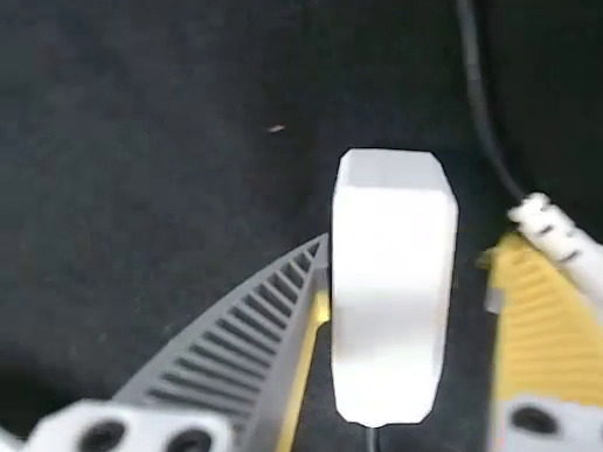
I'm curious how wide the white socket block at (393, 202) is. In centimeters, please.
2.1 centimeters
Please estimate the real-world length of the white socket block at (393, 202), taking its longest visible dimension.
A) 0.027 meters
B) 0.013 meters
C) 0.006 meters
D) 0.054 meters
D) 0.054 meters
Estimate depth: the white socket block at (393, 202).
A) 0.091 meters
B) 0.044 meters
A) 0.091 meters
